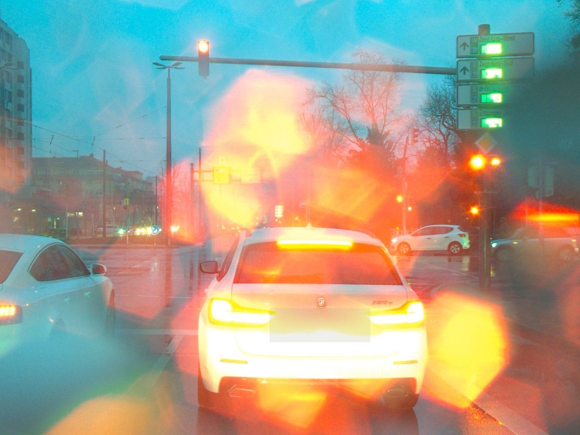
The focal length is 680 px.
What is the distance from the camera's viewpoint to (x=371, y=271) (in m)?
4.90

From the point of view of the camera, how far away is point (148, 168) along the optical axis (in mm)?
44214

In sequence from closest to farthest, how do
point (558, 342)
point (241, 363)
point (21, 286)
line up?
1. point (241, 363)
2. point (21, 286)
3. point (558, 342)

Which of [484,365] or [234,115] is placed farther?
[234,115]

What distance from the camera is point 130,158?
4389 centimetres

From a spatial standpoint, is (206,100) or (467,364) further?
(206,100)

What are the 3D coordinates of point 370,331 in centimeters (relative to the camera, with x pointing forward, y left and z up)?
(488, -57, -78)

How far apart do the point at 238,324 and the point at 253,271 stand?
380mm

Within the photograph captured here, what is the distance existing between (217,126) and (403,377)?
65.1 metres

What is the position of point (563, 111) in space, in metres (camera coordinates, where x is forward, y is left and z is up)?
(16.12, -6.41, 2.36)

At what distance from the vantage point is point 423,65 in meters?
16.6

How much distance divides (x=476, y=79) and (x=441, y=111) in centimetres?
107

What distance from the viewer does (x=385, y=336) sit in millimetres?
4887

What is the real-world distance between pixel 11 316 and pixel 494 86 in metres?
13.8

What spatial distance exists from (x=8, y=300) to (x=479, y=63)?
544 inches

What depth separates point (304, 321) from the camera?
4.84 meters

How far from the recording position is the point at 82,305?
660 cm

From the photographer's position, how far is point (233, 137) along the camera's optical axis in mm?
68922

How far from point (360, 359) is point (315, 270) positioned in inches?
26.9

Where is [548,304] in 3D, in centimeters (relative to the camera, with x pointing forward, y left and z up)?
(1300, -489, -157)

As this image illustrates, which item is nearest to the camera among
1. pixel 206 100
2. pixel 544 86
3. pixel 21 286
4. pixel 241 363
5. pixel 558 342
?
pixel 241 363

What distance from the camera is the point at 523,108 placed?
643 inches

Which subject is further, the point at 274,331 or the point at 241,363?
the point at 274,331
